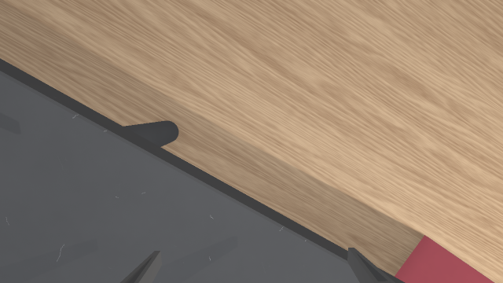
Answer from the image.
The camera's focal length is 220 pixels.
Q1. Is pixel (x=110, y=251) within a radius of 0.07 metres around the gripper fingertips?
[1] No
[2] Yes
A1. 1

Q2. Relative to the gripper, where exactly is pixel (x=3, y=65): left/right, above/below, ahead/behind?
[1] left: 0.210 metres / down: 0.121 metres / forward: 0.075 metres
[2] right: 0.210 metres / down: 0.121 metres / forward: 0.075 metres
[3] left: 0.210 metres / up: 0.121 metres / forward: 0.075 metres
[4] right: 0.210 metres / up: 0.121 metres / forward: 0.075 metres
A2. 3

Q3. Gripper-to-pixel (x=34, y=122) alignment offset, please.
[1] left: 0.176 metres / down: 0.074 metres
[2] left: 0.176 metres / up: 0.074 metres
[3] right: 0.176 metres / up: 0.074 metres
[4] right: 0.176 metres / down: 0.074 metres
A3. 2

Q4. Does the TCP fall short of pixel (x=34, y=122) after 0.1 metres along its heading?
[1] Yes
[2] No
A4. 2

